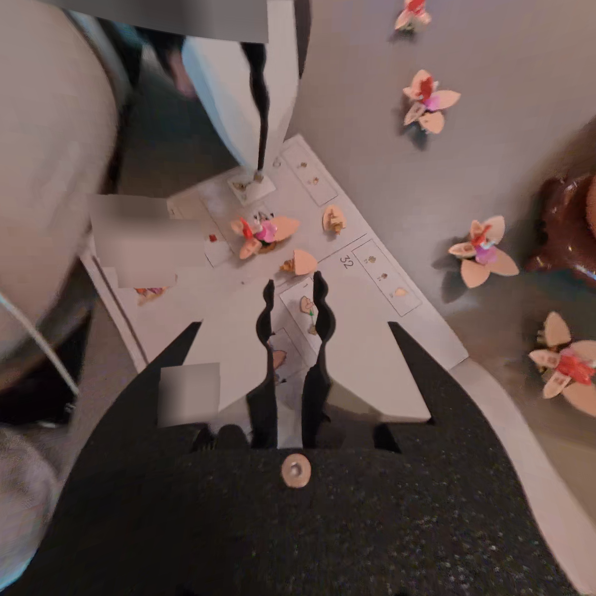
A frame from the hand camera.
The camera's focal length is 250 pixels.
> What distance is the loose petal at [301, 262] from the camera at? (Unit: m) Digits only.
0.16
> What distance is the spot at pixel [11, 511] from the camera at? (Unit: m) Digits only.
0.16
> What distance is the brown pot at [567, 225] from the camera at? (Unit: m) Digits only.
0.15
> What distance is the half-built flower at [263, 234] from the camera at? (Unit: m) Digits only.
0.16
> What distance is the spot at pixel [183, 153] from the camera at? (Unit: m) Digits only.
0.19
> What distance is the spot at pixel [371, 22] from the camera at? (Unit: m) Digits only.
0.22
